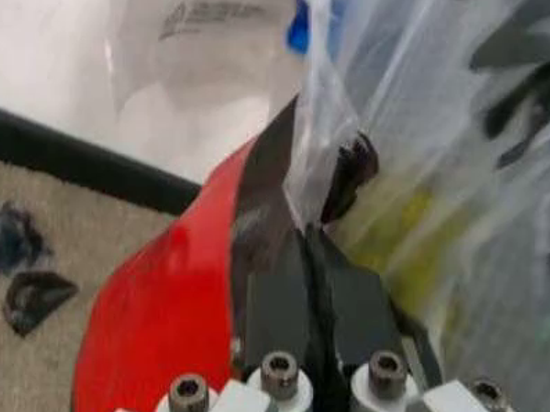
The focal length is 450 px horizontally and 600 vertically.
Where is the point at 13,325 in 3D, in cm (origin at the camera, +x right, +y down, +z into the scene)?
(-24.1, 8.3, 40.4)

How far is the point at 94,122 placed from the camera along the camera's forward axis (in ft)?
1.540

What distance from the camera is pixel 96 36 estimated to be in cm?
41.0

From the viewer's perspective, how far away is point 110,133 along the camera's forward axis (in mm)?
482

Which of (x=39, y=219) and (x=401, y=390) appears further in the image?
(x=39, y=219)

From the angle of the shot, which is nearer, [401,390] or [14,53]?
[401,390]

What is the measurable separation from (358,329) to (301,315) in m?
0.014

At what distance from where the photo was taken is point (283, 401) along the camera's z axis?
0.292 feet

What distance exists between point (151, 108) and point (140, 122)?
19 mm

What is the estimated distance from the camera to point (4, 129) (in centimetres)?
44.3

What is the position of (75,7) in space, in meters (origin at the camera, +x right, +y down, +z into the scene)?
(-0.169, -0.126, 0.388)

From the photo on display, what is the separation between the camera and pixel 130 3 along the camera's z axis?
28.1 cm

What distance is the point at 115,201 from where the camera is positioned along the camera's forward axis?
1.739ft

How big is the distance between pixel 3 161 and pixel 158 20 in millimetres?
256

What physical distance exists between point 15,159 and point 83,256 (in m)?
0.101

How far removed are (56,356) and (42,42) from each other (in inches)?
8.50

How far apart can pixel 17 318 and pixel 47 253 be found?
0.204 feet

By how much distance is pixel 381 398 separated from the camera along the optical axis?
90mm

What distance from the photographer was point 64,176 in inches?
19.44

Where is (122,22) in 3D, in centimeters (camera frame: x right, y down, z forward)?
(-9.4, -8.5, 28.5)
